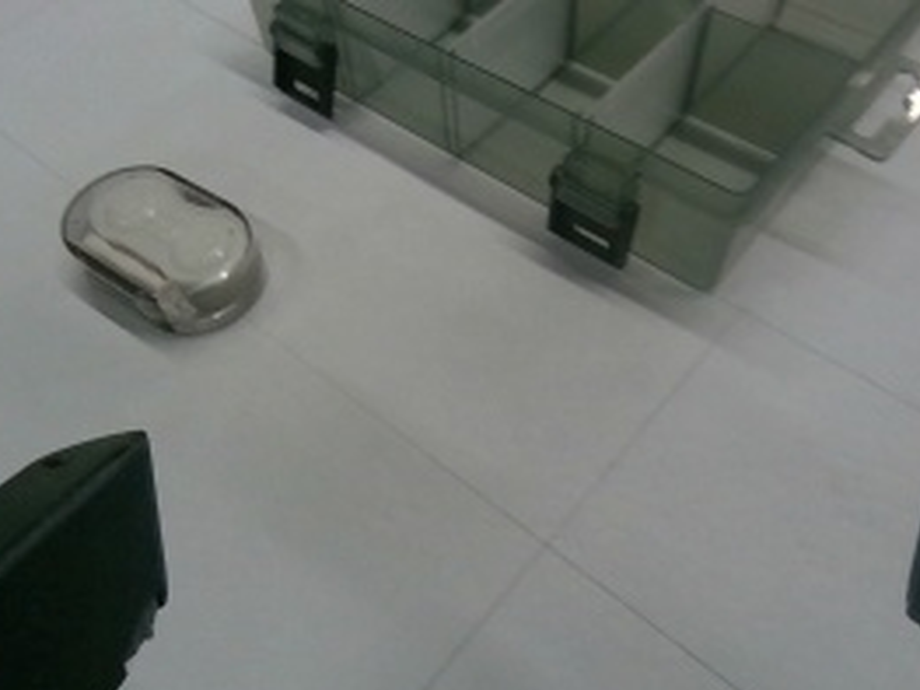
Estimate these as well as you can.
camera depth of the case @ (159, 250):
22 centimeters
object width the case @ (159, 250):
4 centimeters
